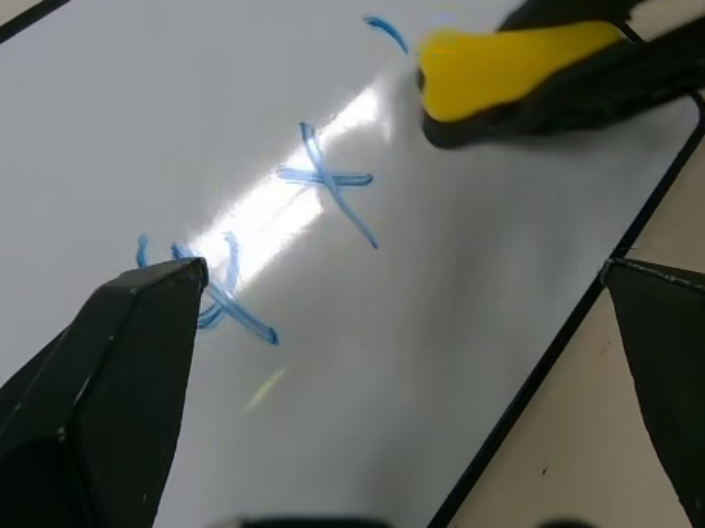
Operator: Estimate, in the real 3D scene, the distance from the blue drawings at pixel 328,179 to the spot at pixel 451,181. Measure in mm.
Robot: 43 millimeters.
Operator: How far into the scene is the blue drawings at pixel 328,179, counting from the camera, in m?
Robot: 0.194 meters.
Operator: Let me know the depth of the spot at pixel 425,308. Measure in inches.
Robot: 7.5 inches.
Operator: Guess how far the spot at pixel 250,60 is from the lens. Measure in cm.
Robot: 19.9 centimeters.
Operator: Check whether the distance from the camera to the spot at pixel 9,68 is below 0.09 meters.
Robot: Nope.
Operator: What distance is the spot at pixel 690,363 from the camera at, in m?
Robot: 0.081 meters.
